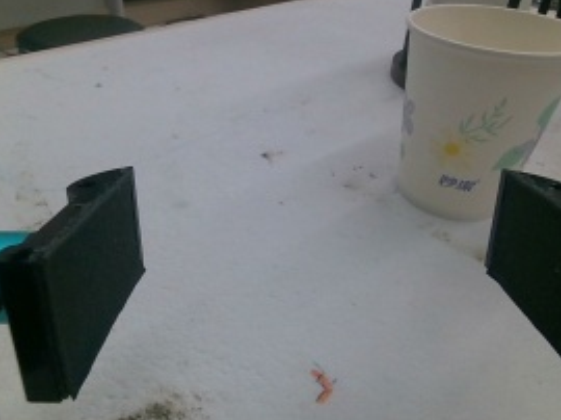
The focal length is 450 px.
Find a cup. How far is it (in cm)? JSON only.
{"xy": [495, 57], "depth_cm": 16.3}
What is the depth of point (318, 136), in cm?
27.3
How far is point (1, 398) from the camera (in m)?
0.134
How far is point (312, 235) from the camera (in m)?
0.198
